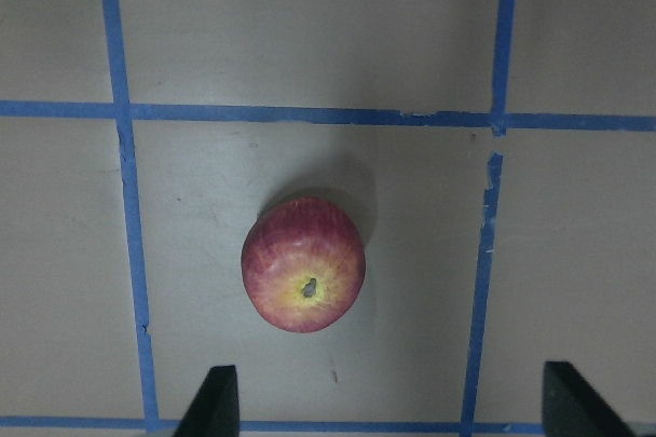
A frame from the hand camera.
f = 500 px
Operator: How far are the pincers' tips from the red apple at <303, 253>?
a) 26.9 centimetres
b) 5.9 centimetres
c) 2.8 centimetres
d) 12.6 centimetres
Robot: d
